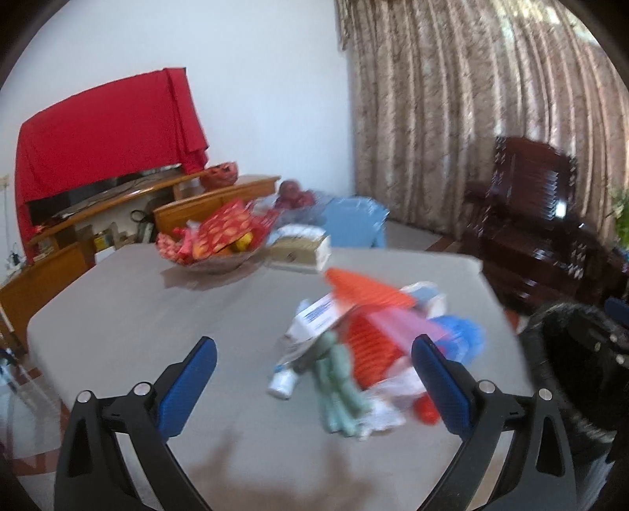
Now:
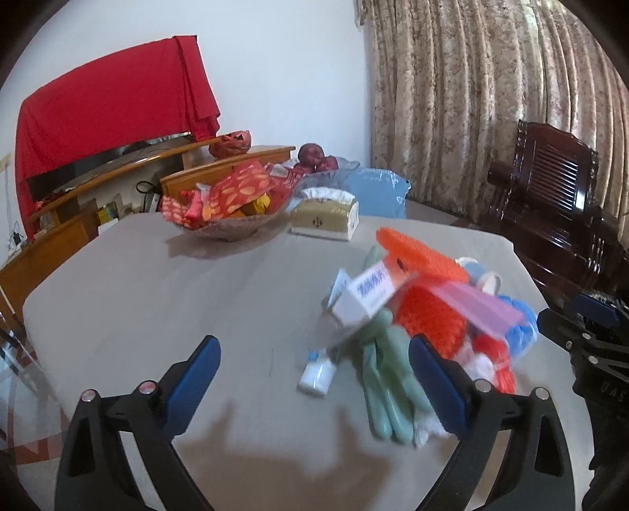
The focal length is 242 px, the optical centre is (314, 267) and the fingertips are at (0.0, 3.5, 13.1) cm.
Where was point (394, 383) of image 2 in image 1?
[338, 388]
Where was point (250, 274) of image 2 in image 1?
[234, 304]
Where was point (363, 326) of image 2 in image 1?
[312, 345]
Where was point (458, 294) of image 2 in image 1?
[391, 318]
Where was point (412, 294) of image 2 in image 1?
[358, 318]
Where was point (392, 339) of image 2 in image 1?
[334, 355]
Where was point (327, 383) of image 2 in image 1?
[291, 389]
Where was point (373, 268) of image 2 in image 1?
[322, 300]
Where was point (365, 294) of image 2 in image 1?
[311, 320]
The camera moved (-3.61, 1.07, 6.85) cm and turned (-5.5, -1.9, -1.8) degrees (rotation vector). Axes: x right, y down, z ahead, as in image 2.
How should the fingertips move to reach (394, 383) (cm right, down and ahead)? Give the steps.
Match in image 1: (338, 388)
Lens distortion: too large to triangulate
Depth ≈ 17.6 cm
Right of the camera ≈ 6.6 cm
Down from the camera ≈ 9.6 cm
Offset = (right, down, depth) − fingertips = (6.6, 9.6, 17.6) − (0.0, 3.5, 13.1) = (6.6, 6.1, 4.5) cm
Would closing now pinch that exact spot? no
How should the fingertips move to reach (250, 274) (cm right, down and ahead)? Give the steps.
Match in image 1: (234, 304)
Lens distortion: small
Corrected for the turn = (234, 304) rotated by (5.5, 1.9, 1.8) degrees = (243, 278)
Disparity in x = 243 − 250 = -7 px, too small to triangulate
Depth ≈ 36.8 cm
Right of the camera ≈ -10.1 cm
Down from the camera ≈ 1.1 cm
Offset = (right, down, depth) − fingertips = (-10.1, 1.1, 36.8) − (0.0, 3.5, 13.1) = (-10.1, -2.4, 23.7) cm
Would closing now pinch that exact spot? no
